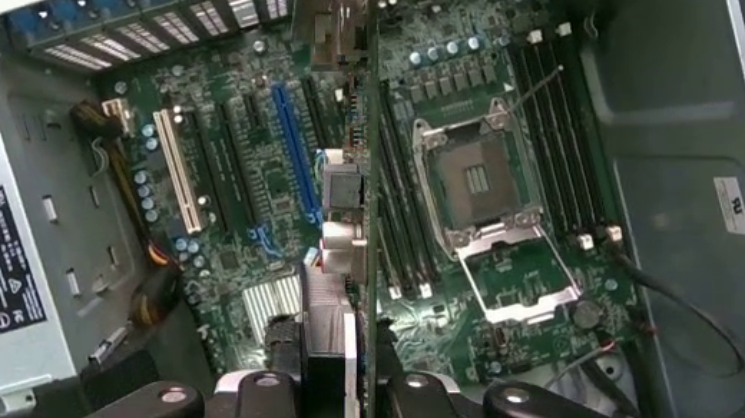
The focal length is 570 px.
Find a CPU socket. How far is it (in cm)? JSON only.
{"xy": [482, 202], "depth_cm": 39.1}
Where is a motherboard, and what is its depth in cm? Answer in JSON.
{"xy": [489, 139], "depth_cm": 38.9}
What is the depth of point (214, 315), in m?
0.397
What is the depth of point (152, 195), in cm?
39.0
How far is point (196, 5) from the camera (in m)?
0.296
